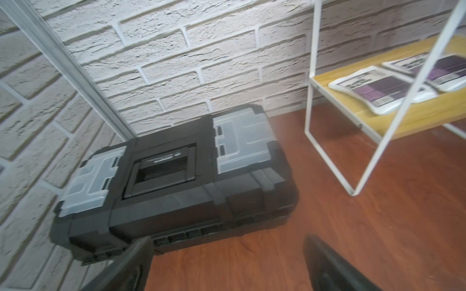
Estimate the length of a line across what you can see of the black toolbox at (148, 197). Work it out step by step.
Real size ≈ 39.1 cm
Opposite edges: (52, 225), (285, 158)
Apparent size = √((285 − 52)² + (225 − 158)²) = 242 px
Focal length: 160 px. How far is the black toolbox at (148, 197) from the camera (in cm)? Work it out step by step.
Depth = focal length × real size ÷ apparent size = 160 × 39.1 ÷ 242 = 25.9 cm
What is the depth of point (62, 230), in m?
0.263
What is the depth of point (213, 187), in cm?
23.5
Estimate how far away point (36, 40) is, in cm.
32.8
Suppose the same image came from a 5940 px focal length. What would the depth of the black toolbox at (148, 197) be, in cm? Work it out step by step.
Depth = focal length × real size ÷ apparent size = 5940 × 39.1 ÷ 242 = 959.7 cm
